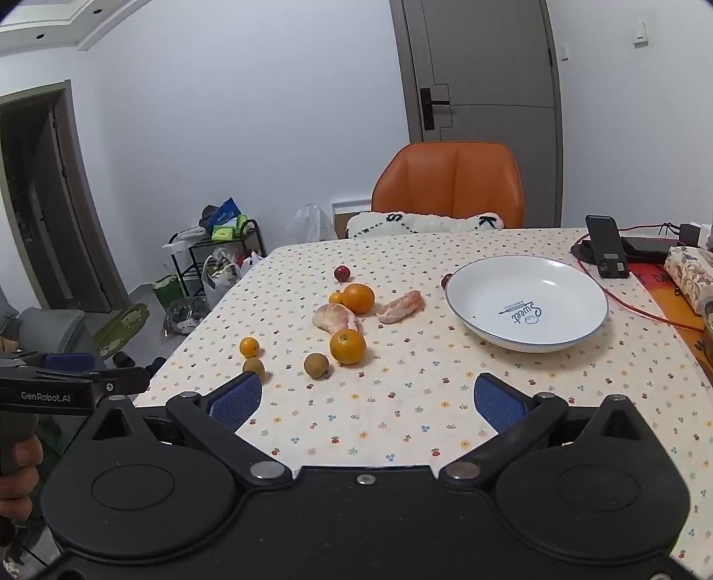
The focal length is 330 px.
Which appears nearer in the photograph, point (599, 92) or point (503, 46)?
point (599, 92)

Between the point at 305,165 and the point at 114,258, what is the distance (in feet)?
6.05

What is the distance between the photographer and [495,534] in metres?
0.04

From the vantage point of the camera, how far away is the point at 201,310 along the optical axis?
184.7 centimetres

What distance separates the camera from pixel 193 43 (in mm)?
1457

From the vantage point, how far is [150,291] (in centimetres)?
244.3

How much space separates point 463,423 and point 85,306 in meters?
3.53

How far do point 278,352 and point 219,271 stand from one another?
5.215 ft

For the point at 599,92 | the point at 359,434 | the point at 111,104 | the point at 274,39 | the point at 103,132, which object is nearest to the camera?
the point at 359,434

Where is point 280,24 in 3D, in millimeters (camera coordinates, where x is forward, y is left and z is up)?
(1401, 499, 1553)

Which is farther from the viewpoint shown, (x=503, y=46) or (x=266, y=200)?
(x=266, y=200)

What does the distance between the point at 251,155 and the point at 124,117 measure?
120.5 cm

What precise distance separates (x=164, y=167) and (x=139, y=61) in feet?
2.92

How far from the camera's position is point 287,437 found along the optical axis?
11.23 inches

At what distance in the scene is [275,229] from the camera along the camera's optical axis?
2067 millimetres

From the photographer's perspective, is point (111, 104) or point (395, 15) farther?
point (111, 104)

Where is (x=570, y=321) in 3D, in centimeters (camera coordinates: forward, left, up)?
(35.3, -25.1, -3.3)

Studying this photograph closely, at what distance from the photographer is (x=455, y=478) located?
0.05 meters

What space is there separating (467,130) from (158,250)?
2370 millimetres

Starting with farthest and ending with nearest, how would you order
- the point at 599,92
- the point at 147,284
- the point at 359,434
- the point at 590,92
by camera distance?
1. the point at 147,284
2. the point at 590,92
3. the point at 599,92
4. the point at 359,434

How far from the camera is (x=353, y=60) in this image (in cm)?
149.5

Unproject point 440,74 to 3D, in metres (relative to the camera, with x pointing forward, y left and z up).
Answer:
(1.464, -0.392, 1.173)

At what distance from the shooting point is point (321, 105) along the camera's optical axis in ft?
5.40
